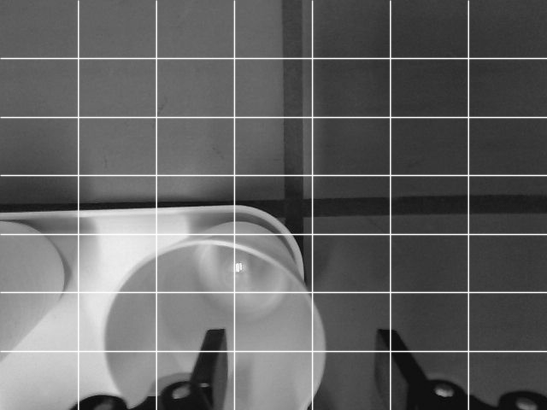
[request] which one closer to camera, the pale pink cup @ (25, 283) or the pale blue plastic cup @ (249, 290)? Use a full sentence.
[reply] Of the pale pink cup @ (25, 283) and the pale blue plastic cup @ (249, 290), nearest the camera position is the pale pink cup.
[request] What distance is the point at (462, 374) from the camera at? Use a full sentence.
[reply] The point at (462, 374) lies at roughly 23 cm from the camera.
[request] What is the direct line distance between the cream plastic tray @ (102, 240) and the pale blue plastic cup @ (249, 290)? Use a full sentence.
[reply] As the crow flies, the cream plastic tray @ (102, 240) to the pale blue plastic cup @ (249, 290) is 8 cm.
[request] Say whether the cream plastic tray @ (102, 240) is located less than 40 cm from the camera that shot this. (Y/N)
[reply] Y
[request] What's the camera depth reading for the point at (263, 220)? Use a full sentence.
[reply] From the viewpoint of this photo, the point at (263, 220) is 21 cm away.
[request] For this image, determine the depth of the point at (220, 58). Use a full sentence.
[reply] The range from the camera to the point at (220, 58) is 20 cm.
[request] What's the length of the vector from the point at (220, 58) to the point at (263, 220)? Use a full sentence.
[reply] Measured point to point, the point at (220, 58) and the point at (263, 220) are 8 cm apart.
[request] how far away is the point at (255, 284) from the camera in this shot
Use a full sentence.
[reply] Relative to the camera, the point at (255, 284) sits at a depth of 22 cm.
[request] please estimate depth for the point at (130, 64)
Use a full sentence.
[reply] In camera coordinates, the point at (130, 64) has a depth of 20 cm.
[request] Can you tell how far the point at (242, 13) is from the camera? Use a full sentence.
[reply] The distance between the lens and the point at (242, 13) is 20 cm.
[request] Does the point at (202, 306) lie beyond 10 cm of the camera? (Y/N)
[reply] Y
